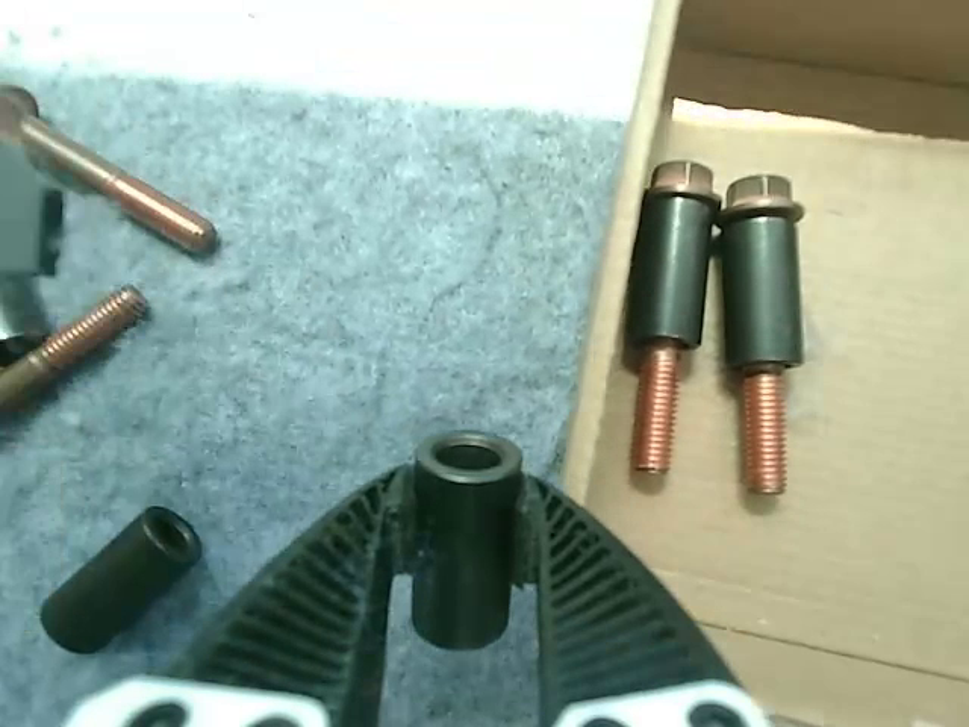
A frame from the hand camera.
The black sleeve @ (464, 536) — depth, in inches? 4.5
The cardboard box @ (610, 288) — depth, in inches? 5.0
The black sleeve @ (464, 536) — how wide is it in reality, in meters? 0.018
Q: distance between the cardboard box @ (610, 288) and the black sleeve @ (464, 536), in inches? 2.0
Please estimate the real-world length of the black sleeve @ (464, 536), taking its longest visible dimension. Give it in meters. 0.038
